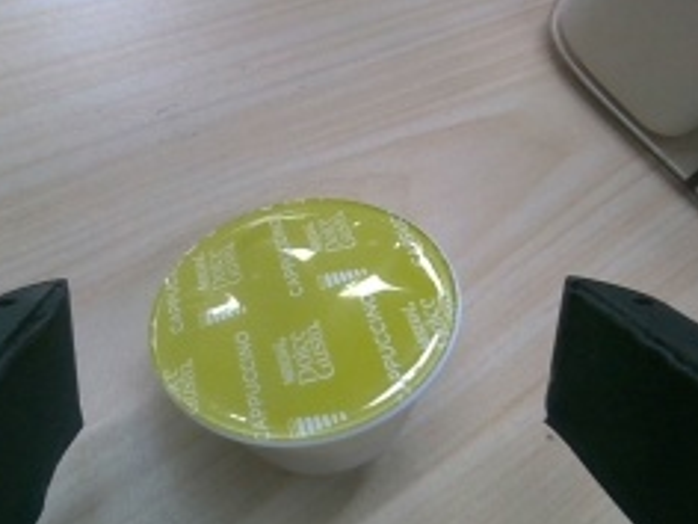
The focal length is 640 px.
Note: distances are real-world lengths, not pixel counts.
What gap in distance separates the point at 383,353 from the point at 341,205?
0.111 feet

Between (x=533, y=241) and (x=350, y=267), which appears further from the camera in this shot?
(x=533, y=241)

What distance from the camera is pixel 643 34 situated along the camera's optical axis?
19.4 cm

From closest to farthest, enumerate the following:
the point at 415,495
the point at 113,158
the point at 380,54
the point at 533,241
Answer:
the point at 415,495 → the point at 113,158 → the point at 533,241 → the point at 380,54

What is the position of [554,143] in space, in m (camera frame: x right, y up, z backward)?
(0.061, 0.036, -0.207)

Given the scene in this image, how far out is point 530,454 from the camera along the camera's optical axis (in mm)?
152

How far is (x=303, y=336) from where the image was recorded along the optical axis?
106mm

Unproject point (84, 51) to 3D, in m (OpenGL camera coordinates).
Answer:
(-0.075, 0.060, -0.174)

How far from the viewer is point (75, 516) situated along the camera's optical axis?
117mm

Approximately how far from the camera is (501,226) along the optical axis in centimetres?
18.4

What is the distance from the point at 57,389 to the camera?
0.080 metres

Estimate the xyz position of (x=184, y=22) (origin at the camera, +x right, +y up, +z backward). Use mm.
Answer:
(-50, 73, -190)

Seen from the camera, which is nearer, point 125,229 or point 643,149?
point 125,229

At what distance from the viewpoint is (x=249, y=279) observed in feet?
0.378

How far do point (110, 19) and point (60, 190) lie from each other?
0.209 ft

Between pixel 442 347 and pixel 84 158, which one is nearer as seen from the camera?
pixel 442 347

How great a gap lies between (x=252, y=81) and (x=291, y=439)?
0.122 m

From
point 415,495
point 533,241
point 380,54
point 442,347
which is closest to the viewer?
point 442,347

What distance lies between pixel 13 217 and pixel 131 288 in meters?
0.034

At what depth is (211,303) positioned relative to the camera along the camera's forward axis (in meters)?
0.113

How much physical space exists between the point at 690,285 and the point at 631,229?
0.021 metres

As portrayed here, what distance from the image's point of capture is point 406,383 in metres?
0.099

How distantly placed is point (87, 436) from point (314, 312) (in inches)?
2.24
